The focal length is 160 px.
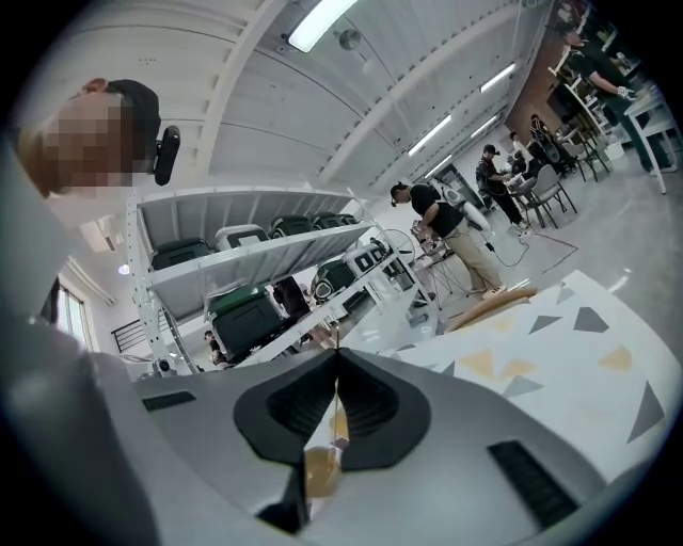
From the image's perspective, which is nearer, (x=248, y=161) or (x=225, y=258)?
(x=225, y=258)

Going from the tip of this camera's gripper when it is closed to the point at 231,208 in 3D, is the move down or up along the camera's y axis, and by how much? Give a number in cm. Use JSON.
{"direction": "up", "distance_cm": 43.6}

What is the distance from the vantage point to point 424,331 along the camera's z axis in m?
1.452

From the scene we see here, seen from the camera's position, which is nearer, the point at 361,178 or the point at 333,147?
the point at 333,147

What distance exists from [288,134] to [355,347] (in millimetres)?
2376

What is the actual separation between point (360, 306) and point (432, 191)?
3.545 m

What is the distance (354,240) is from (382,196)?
3453mm

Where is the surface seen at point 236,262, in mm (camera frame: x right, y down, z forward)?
(-513, -30, 697)

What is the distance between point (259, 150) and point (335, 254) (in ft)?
5.151

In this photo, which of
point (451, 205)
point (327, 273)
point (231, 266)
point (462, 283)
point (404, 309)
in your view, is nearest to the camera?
point (231, 266)

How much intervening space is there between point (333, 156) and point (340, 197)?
1.285 metres

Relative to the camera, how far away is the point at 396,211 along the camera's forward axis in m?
4.473

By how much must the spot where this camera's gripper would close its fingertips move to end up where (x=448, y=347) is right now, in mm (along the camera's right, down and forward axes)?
(288, 154, 248)

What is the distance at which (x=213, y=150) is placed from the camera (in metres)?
1.152

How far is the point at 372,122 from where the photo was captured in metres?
1.836

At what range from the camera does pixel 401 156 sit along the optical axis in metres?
3.418

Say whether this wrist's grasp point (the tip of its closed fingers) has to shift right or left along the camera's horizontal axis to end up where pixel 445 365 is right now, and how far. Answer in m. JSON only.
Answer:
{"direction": "right", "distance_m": 0.250}

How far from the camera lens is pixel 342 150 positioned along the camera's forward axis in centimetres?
223.1

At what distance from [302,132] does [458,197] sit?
1995 millimetres

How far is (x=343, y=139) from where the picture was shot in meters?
2.106

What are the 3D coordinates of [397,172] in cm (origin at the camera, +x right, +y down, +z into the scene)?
(148.0, -259.7, 380.5)

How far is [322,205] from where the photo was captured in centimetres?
157.9

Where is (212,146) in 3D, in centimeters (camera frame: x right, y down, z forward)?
(-114.5, -108.6, 98.0)

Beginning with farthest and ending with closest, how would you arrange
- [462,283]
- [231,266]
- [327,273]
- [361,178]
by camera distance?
[361,178] → [462,283] → [327,273] → [231,266]

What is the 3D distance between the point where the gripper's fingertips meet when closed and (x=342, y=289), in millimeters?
884

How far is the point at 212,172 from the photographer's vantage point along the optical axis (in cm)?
128.5

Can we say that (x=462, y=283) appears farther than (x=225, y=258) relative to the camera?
Yes
